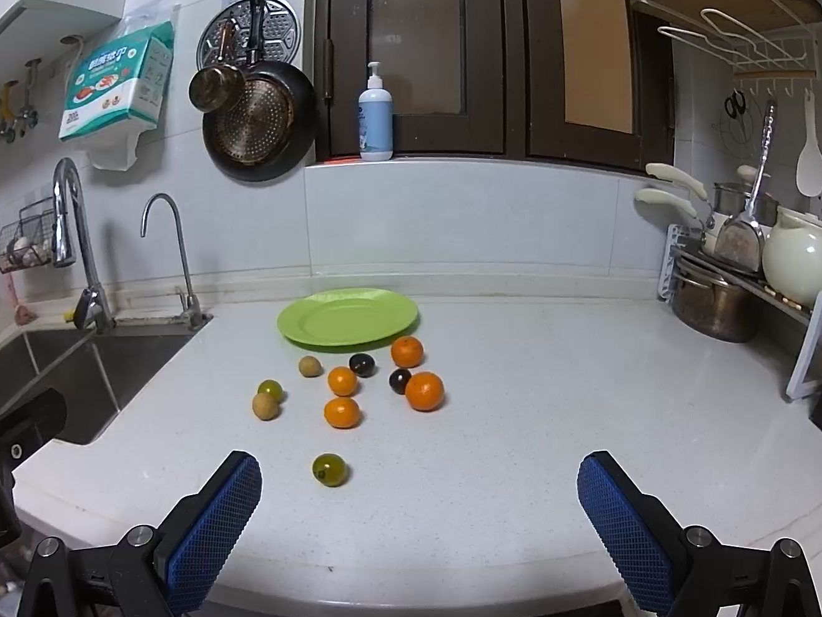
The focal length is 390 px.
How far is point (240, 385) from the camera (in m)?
0.436
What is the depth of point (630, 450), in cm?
32.7
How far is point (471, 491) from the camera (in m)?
0.298
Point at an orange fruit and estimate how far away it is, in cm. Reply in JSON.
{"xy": [426, 389], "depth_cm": 38.3}
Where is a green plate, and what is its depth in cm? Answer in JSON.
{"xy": [353, 316], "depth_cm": 61.3}
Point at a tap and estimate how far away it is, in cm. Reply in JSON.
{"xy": [93, 305], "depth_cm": 58.9}
